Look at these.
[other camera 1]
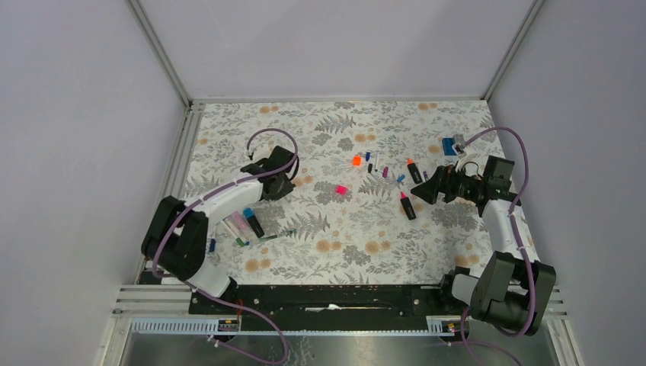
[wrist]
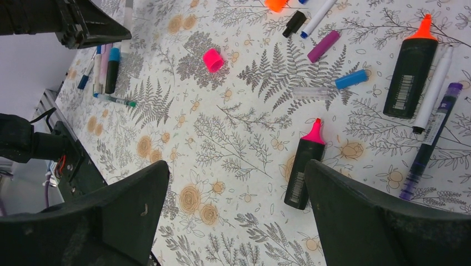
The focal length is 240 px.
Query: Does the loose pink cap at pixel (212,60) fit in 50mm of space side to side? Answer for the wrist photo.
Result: yes
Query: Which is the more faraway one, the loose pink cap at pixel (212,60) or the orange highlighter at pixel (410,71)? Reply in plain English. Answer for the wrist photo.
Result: For the loose pink cap at pixel (212,60) versus the orange highlighter at pixel (410,71), the deeper object is the loose pink cap.
